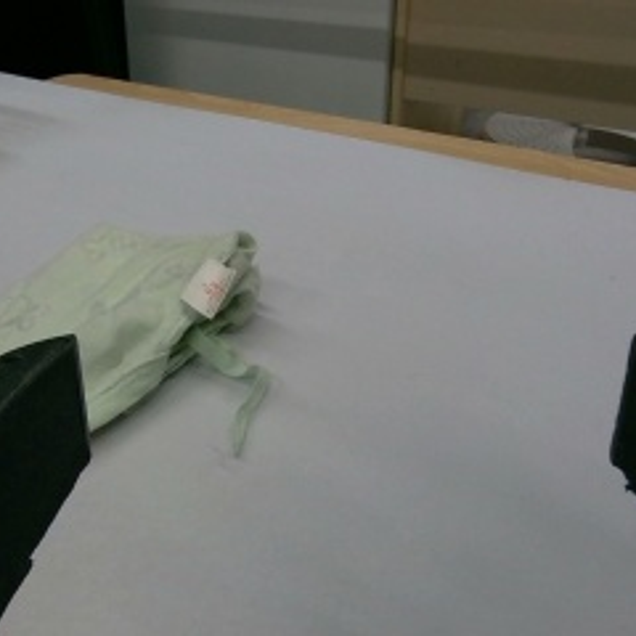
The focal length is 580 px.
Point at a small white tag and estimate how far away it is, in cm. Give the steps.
Position in the image: (205, 292)
Endpoints: (194, 309), (224, 265)
Size in the image = √((224 − 194)² + (309 − 265)²) = 53 px
Actual size ≈ 2.1 cm
Depth = focal length × actual size / size in the image = 580 × 2.1 / 53 = 23.0 cm
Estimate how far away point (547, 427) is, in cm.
20.3
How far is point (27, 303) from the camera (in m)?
0.251
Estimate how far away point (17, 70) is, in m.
1.226
